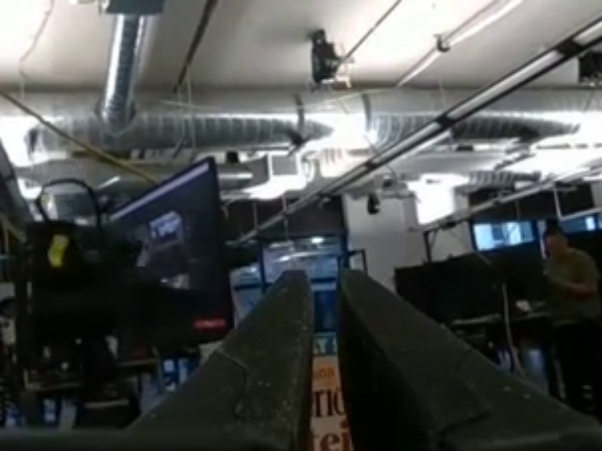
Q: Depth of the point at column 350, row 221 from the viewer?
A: 561.1 cm
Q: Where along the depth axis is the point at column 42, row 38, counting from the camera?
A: 369.2 cm
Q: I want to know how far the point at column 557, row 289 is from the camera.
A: 450.0 cm
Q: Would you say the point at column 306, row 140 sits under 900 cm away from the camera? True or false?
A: true
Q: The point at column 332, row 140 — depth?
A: 504.9 cm
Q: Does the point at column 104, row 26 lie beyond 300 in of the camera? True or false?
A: false
